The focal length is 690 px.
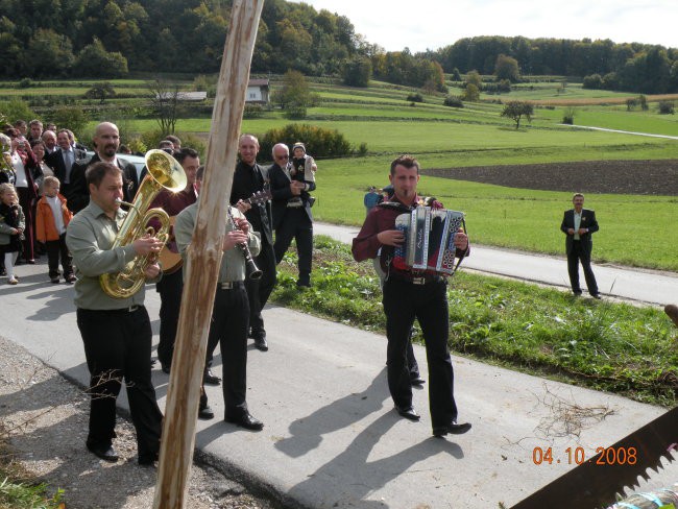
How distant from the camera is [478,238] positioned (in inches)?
760

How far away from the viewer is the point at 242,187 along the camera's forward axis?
8641mm

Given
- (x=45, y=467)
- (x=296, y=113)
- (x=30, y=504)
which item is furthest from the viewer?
(x=296, y=113)

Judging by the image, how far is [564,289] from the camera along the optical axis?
41.3 feet

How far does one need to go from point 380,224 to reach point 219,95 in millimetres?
2659

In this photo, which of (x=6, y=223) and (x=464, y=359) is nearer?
(x=464, y=359)

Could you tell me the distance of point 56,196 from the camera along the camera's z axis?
12.2m

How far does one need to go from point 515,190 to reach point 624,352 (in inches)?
1213

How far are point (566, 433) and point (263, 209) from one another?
466 centimetres

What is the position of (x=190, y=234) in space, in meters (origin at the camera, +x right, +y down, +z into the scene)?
(-1.30, -0.18, 6.04)

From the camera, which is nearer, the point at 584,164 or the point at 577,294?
the point at 577,294

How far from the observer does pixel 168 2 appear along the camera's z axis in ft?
206

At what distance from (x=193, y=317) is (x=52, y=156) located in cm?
1158

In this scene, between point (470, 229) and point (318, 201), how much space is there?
9.86 metres

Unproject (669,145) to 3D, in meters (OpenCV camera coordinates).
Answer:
(28.22, -9.32, 58.88)

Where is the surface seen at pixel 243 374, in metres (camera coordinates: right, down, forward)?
(-0.85, 1.07, 6.12)

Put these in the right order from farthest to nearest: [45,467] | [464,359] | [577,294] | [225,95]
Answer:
[577,294], [464,359], [45,467], [225,95]

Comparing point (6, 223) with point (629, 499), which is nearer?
point (629, 499)

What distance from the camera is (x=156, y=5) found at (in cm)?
7019

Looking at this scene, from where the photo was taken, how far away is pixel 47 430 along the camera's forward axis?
6.03m

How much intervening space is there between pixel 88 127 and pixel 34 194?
36.0 meters

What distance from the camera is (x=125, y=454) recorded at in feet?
18.5

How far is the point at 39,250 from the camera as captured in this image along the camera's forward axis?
14.4 m
